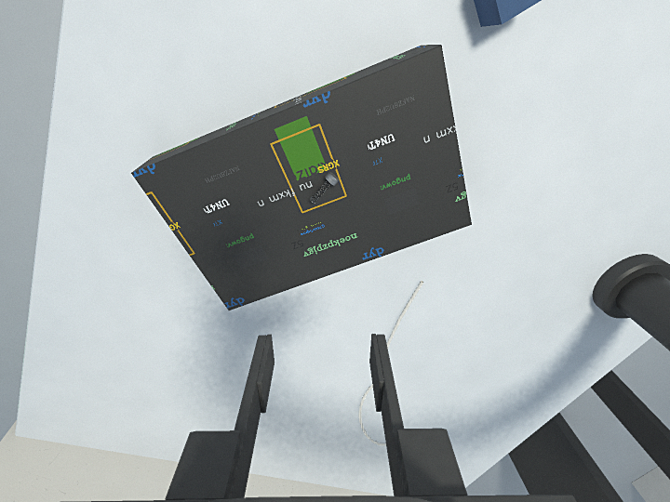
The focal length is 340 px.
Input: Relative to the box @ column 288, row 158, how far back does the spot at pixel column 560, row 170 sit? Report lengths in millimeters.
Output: 80mm
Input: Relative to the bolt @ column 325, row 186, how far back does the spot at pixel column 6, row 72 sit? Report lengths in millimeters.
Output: 592mm
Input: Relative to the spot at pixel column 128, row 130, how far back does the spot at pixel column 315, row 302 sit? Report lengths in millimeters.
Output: 116mm
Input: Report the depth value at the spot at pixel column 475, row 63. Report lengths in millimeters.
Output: 298mm
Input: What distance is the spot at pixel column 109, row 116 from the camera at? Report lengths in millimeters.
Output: 293mm
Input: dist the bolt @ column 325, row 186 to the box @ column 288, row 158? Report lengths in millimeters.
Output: 36mm
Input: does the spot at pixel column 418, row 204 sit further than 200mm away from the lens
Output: yes
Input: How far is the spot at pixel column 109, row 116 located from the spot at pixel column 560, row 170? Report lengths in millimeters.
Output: 432mm
